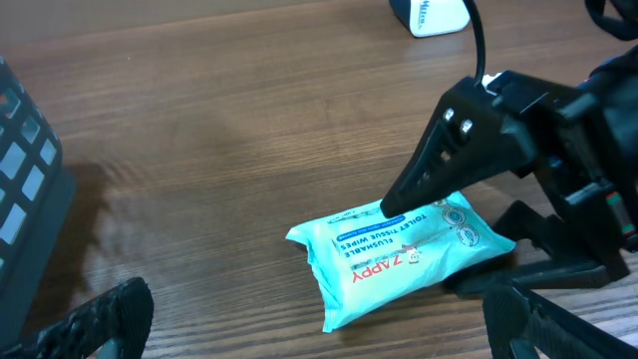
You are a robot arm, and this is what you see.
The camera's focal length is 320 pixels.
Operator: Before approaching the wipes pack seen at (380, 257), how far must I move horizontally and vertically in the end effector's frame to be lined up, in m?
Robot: right 0.038 and down 0.059
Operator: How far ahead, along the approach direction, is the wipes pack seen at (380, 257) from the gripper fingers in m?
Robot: 0.088
